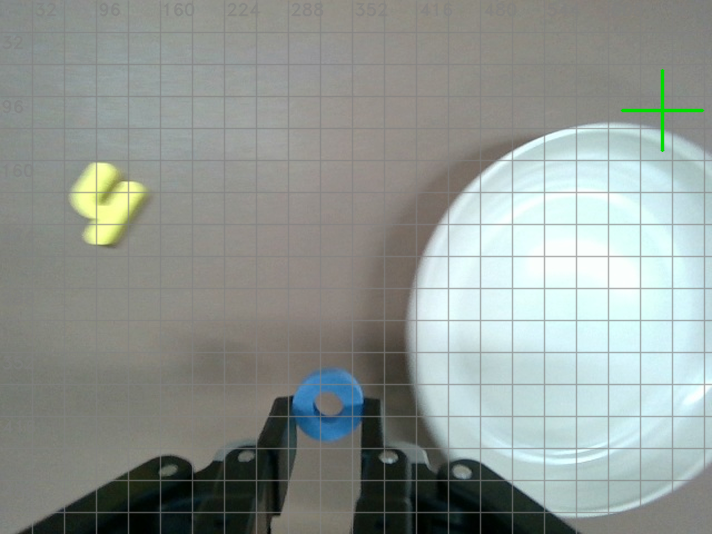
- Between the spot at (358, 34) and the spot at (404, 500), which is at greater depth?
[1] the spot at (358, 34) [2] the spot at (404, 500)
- 1
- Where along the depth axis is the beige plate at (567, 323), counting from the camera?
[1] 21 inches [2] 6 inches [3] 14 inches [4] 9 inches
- 4
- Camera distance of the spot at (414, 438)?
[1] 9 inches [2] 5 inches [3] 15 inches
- 1
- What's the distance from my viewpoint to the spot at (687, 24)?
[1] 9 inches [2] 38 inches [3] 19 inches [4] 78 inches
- 1
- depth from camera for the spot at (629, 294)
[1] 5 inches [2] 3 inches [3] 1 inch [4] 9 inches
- 4
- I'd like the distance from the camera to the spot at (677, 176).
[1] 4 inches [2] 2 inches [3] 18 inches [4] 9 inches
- 4
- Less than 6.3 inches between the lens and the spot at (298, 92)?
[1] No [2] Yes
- 1
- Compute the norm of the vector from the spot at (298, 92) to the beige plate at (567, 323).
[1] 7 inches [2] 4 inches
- 1
